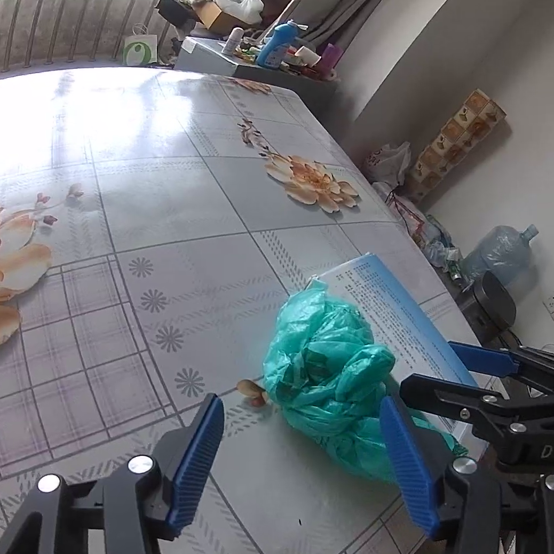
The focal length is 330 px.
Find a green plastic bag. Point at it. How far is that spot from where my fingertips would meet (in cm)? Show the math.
Where the fingertips would meet: pixel (297, 408), depth ≈ 13.1 cm
Green plastic bag: pixel (325, 371), depth ≈ 14.6 cm
Ahead = object depth - fingertip depth = 14.6 - 13.1 = 1.5 cm
Right of the fingertips ≈ 1.3 cm
Down from the fingertips ≈ -1.3 cm
Distance = √(ahead² + right² + down²) = √(1.5² + 1.3² + (-1.3)²) = 2.4 cm
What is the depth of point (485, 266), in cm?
133.3
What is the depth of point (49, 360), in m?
0.120
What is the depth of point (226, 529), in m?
0.119
